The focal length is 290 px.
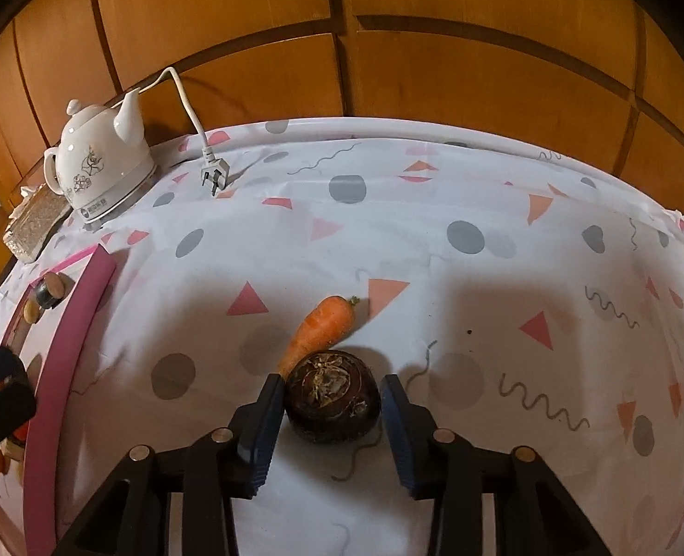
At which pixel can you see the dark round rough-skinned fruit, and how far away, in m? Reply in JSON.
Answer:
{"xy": [333, 401], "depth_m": 0.104}

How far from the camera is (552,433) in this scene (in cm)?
10.1

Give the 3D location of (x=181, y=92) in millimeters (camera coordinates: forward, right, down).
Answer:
(216, -163, -200)

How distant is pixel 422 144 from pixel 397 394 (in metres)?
0.276

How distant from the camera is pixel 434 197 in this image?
0.704 feet

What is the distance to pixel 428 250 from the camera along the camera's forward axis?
189 millimetres

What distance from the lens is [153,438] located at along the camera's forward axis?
10.9 centimetres

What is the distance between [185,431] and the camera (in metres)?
0.113

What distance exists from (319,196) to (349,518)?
22.0 cm

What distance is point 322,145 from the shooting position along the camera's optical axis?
0.303 metres

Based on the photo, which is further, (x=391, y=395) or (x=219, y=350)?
(x=219, y=350)

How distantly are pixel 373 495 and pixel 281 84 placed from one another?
0.396 metres

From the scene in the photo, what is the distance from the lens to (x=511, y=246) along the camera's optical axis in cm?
18.7

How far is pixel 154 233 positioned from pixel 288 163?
0.156 metres

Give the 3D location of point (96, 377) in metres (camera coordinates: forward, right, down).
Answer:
(0.134, -0.172, 0.064)

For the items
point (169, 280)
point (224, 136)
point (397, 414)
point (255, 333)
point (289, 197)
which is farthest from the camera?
point (224, 136)

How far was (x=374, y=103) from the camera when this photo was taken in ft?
0.961

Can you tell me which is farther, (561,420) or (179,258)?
(179,258)
